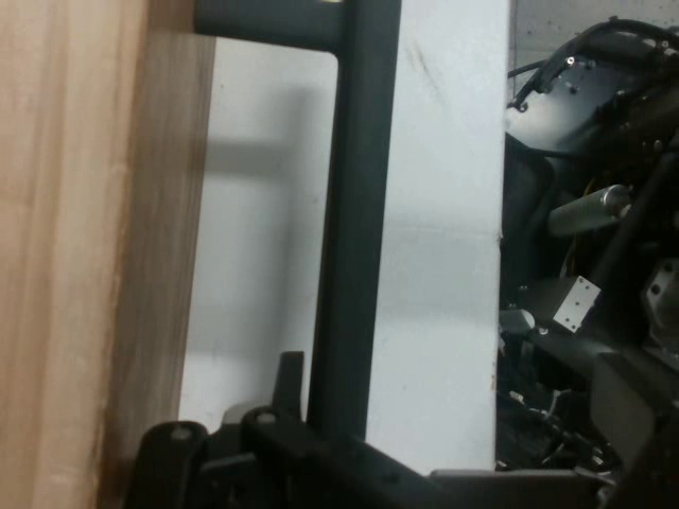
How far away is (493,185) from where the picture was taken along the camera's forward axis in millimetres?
257

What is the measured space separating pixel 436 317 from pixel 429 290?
0.011 m

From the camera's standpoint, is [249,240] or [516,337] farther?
[516,337]

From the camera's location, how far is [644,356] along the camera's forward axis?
564 mm

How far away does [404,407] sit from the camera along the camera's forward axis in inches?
9.73

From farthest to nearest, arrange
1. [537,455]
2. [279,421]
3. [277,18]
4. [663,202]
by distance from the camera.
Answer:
[537,455], [663,202], [277,18], [279,421]

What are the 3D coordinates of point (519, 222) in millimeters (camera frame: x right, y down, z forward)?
(194, -34, 698)

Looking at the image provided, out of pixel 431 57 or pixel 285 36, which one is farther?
pixel 431 57

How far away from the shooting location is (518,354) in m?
0.617

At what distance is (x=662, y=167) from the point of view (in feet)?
1.885

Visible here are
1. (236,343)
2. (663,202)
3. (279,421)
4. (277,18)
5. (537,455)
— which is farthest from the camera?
(537,455)

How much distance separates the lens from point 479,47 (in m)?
0.260

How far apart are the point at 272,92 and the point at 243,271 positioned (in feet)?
0.231

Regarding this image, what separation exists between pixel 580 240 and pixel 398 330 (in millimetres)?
467

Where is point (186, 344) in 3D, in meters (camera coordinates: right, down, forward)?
(-0.057, 0.034, 0.239)

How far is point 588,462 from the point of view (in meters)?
0.618

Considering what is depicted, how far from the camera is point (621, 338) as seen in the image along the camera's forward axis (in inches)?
22.13

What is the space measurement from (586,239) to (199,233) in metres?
0.508

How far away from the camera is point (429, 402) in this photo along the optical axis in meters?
0.248

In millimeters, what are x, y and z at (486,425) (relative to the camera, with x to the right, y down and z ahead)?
(57, 67, 250)

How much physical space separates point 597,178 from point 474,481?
0.654 metres

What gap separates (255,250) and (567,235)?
1.665ft

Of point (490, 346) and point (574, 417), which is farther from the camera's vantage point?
point (574, 417)
